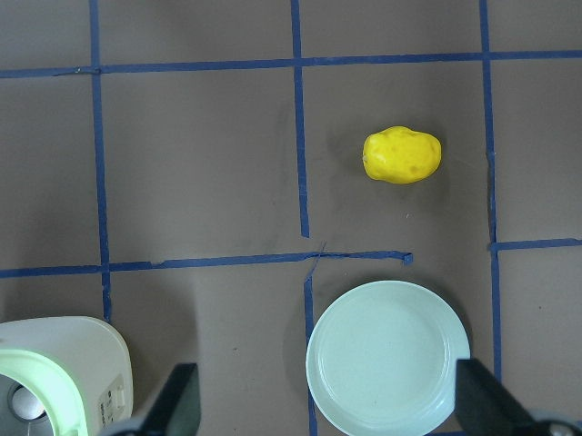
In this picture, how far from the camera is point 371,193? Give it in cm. Around 52.5 centimetres
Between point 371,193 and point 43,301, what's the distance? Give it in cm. Around 42.4 centimetres
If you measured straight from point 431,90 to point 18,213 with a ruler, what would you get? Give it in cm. Around 52.8 centimetres
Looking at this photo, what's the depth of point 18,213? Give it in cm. Around 50.6 centimetres
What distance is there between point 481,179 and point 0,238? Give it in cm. Around 59.7 centimetres
